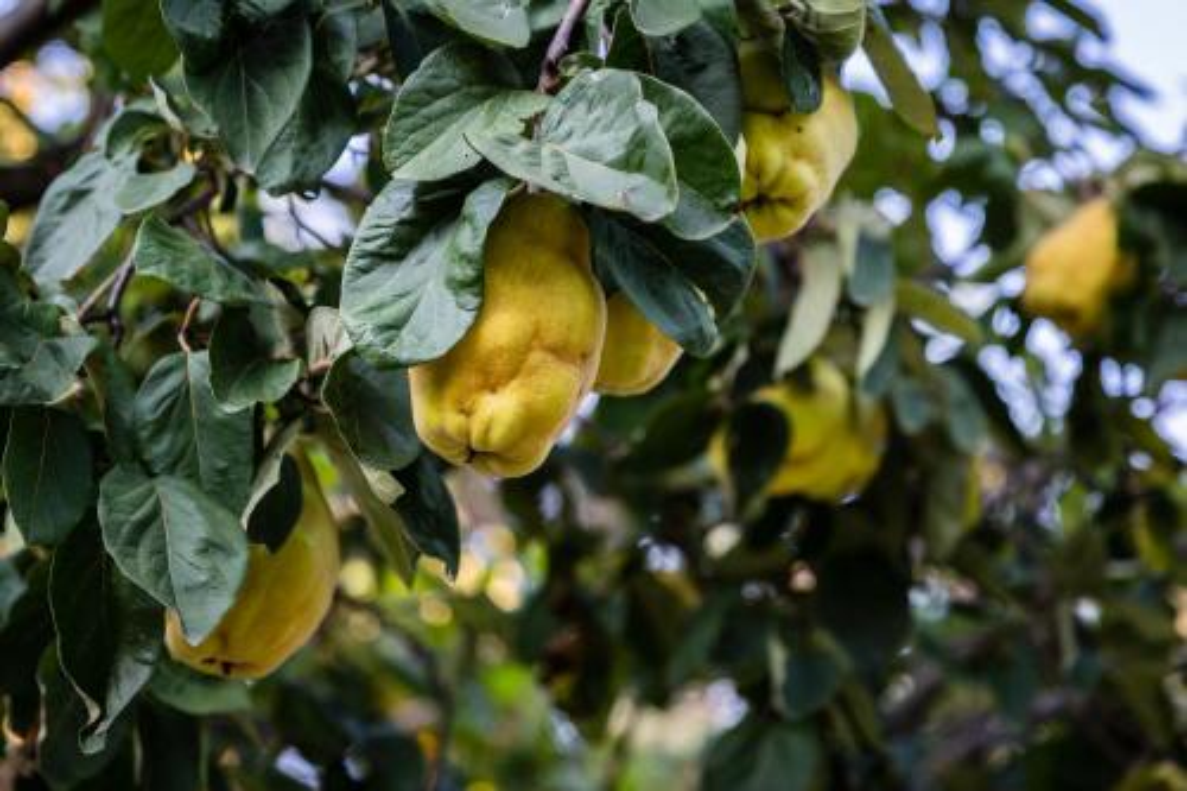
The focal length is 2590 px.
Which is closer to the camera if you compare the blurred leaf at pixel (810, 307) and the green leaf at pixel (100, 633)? the green leaf
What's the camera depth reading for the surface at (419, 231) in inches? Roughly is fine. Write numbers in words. thirty-five inches
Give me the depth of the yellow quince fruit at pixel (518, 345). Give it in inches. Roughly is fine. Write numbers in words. thirty-five inches
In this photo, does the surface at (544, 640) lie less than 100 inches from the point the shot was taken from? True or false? true
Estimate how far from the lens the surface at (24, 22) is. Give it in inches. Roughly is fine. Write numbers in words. fifty-two inches
